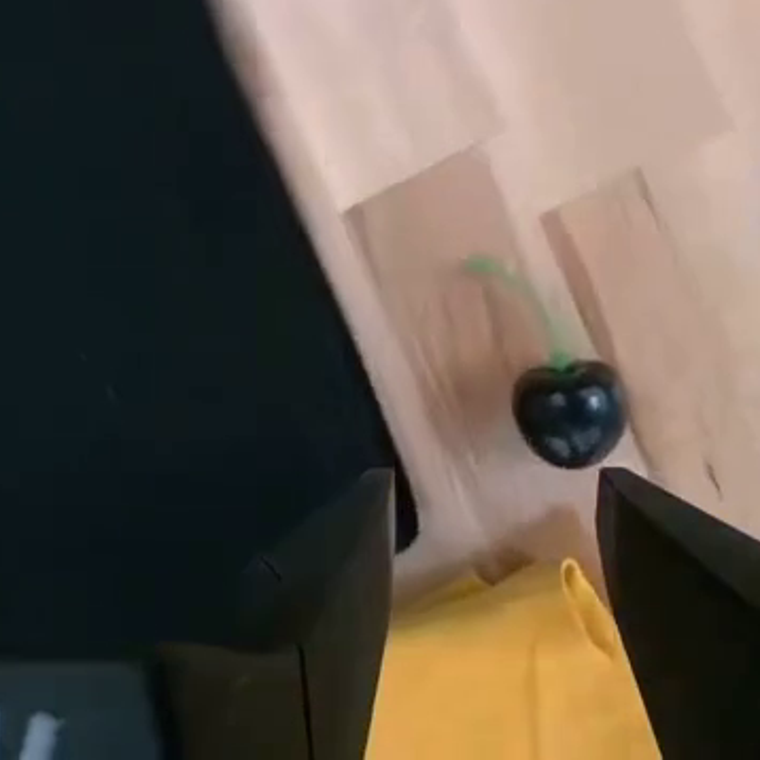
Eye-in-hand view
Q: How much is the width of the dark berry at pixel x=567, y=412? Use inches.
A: 0.9 in
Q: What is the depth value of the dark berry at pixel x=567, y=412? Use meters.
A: 0.150 m
